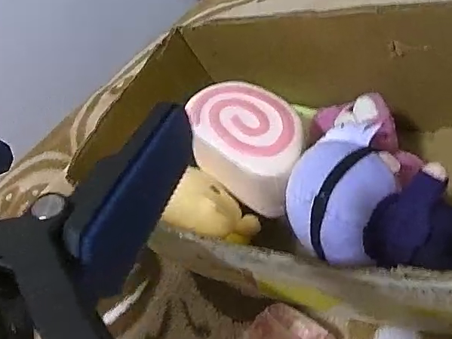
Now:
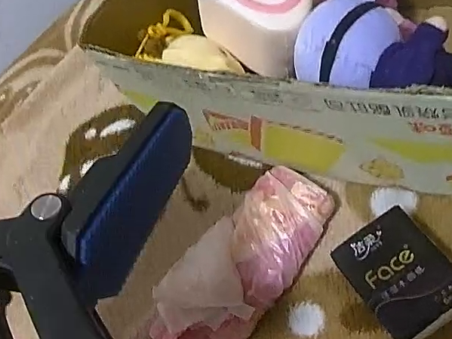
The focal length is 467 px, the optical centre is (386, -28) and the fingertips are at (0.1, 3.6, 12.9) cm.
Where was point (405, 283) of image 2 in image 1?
out of view
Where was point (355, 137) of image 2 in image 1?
[347, 296]
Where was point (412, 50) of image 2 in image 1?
[407, 205]
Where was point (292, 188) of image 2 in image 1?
[290, 327]
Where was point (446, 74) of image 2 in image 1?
[444, 230]
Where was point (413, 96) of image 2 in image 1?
[399, 279]
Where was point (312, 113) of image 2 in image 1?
[301, 278]
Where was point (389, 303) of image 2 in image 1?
out of view
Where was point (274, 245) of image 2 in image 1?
out of view
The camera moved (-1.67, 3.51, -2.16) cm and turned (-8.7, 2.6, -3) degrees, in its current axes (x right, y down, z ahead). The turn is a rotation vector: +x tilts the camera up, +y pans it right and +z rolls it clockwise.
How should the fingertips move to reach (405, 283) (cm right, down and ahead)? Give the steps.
In image 1: out of view, so can't triangulate
Estimated depth: about 18.4 cm
Right of the camera: about 0.9 cm
Down from the camera: about 14.6 cm
From the fingertips = (right, down, depth) - fingertips = (0.9, 14.6, 18.4) - (0.1, 3.6, 12.9) = (0.8, 11.0, 5.5) cm
Between the fingers? no
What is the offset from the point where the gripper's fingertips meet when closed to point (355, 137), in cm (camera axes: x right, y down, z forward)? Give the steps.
In image 1: (347, 296)
Lens distortion: too large to triangulate
Estimated depth: about 20.1 cm
Right of the camera: about -1.4 cm
Down from the camera: about 7.4 cm
From the fingertips = (right, down, depth) - fingertips = (-1.4, 7.4, 20.1) - (0.1, 3.6, 12.9) = (-1.5, 3.8, 7.2) cm
Between the fingers? no
